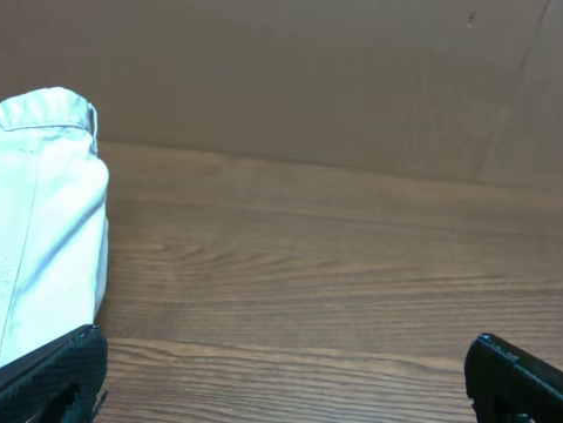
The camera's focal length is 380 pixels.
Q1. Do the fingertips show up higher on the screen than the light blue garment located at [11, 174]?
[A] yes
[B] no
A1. [B]

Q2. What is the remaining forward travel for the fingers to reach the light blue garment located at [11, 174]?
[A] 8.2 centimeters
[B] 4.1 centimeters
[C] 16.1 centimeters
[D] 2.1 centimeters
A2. [C]

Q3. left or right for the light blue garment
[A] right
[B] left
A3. [B]

